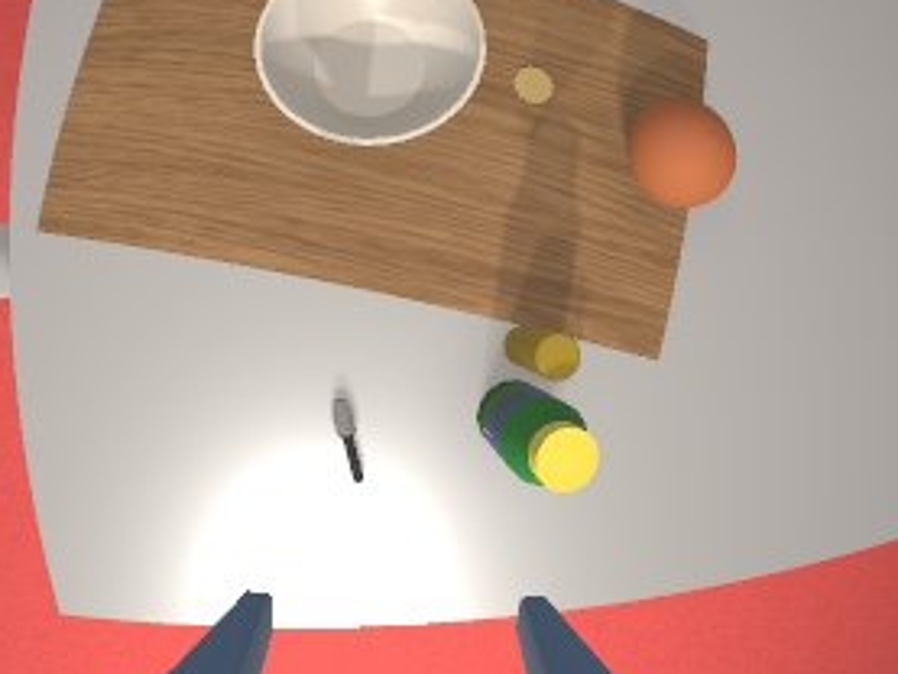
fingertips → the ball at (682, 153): 26.5 centimeters
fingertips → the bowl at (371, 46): 30.2 centimeters
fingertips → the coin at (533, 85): 30.3 centimeters
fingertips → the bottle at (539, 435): 13.0 centimeters
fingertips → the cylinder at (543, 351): 16.1 centimeters
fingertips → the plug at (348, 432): 18.6 centimeters
